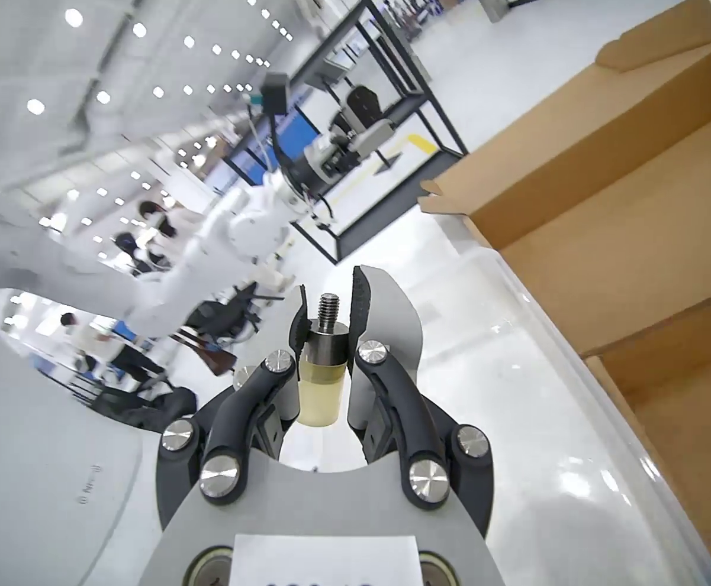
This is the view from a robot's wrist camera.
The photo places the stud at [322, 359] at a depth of 118 mm.
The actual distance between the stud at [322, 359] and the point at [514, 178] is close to 334 mm.
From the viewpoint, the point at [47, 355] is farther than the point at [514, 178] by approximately 2988 mm.
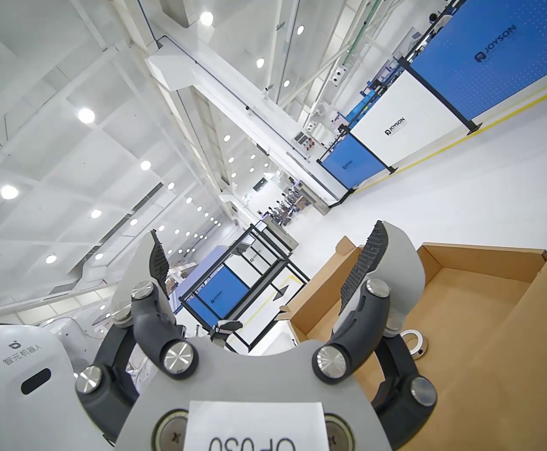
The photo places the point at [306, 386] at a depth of 56 mm.
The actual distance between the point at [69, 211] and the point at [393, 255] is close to 5167 mm.
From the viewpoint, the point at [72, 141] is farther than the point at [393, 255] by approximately 2742 mm.
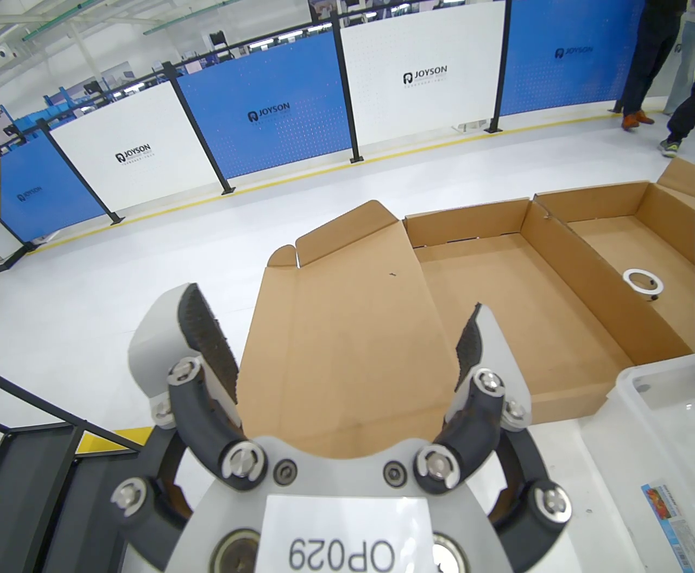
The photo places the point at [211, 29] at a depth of 3105 mm.
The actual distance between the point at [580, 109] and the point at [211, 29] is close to 4511 mm.
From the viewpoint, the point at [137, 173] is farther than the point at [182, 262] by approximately 795 mm.
